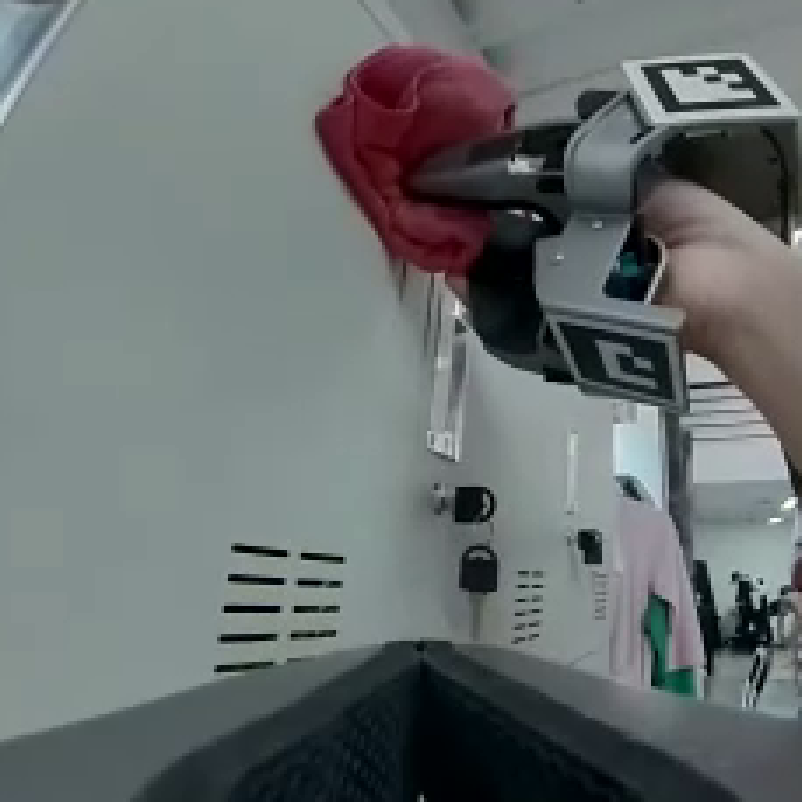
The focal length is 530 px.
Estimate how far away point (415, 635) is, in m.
0.28
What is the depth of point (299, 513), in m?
0.22
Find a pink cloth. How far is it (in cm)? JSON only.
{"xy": [411, 103], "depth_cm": 23.8}
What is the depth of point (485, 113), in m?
0.25
